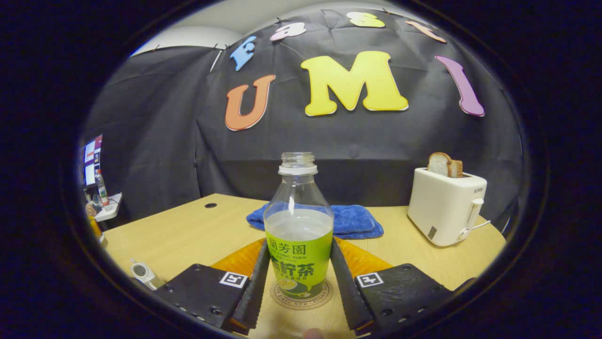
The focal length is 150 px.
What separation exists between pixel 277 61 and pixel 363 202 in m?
0.82

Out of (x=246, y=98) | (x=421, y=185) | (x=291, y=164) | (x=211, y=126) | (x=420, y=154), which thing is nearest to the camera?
(x=291, y=164)

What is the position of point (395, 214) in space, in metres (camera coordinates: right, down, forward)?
(0.292, 0.149, 0.394)

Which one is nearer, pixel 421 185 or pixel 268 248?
pixel 268 248

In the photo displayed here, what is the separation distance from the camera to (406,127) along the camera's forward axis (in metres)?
0.37

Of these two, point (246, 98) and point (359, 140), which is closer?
point (359, 140)

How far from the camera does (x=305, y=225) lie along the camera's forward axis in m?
0.10

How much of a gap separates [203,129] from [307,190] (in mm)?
986

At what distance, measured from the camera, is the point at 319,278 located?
11.5 cm

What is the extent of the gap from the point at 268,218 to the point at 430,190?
34.8cm

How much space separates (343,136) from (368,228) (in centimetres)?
32.3

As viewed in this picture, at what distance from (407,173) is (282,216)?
45.3 cm

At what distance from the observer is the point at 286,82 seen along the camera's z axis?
536 millimetres

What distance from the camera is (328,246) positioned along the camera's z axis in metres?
0.11

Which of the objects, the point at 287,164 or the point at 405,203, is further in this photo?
the point at 405,203

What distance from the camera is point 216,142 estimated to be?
729 millimetres

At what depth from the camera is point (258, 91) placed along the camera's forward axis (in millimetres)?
601

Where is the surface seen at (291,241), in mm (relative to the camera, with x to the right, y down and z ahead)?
(-8, 56, 98)

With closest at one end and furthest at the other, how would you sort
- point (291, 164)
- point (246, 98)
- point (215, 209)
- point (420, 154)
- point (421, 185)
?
point (291, 164) → point (421, 185) → point (420, 154) → point (215, 209) → point (246, 98)

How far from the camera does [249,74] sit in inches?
24.99

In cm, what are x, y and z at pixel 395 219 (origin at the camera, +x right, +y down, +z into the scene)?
(27.5, 15.5, 36.4)

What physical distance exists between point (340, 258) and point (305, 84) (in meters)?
0.62

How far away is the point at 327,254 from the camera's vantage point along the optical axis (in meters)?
0.12
